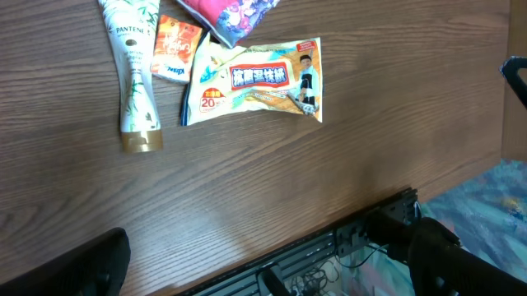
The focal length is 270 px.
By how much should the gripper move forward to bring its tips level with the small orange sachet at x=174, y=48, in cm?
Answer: 29.5
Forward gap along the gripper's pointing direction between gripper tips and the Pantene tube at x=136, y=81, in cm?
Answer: 23.9
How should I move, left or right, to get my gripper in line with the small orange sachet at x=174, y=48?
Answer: left
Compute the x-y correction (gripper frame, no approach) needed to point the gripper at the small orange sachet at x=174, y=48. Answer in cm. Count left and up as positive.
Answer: 11.6, 3.7
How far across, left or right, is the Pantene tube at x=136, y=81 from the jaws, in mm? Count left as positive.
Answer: 148
